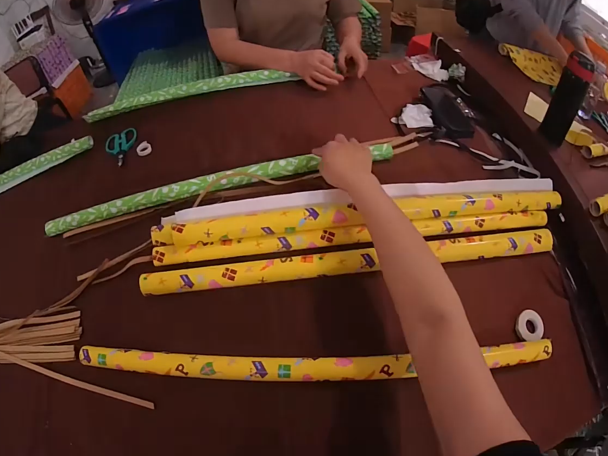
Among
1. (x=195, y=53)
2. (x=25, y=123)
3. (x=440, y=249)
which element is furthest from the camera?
(x=195, y=53)

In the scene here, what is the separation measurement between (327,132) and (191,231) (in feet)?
1.180

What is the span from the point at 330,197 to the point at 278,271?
134mm

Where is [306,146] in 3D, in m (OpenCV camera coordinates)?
(0.007, -0.162, 0.649)

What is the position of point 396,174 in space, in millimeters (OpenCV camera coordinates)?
(155, -91, 540)

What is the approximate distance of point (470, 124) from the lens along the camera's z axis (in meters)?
0.686

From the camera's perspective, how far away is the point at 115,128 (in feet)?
2.414

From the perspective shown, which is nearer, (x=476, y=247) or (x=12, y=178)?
(x=476, y=247)

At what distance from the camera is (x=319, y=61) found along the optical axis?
0.716 metres

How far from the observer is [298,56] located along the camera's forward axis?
0.745 m

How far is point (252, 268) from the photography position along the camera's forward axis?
1.507ft

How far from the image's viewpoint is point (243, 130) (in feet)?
2.253

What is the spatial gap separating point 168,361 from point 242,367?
10.0 cm

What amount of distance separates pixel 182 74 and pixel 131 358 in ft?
5.234

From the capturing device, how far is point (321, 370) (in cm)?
37.9

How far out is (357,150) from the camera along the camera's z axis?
0.507 m

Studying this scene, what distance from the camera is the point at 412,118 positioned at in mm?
689

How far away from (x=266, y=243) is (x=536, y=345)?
43.6 centimetres

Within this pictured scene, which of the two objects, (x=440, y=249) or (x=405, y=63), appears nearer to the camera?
(x=440, y=249)

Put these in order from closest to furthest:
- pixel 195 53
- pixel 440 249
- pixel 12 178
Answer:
pixel 440 249, pixel 12 178, pixel 195 53

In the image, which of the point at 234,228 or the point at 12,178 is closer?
the point at 234,228

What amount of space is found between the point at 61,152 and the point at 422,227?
0.844 meters

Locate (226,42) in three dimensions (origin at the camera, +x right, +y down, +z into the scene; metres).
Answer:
(-0.195, -0.526, 0.813)
